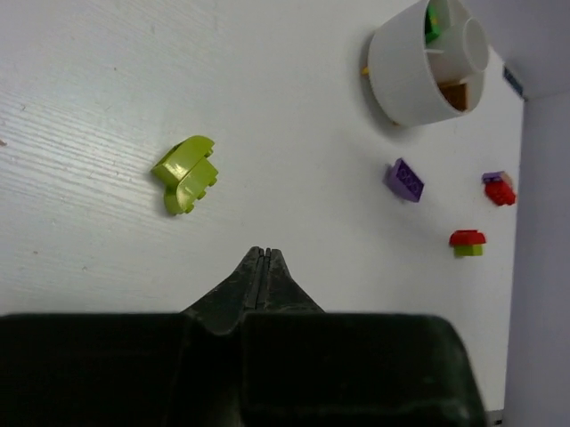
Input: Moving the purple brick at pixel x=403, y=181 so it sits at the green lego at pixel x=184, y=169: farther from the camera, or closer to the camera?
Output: Closer.
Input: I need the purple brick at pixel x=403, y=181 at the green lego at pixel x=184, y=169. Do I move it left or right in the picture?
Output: Left.
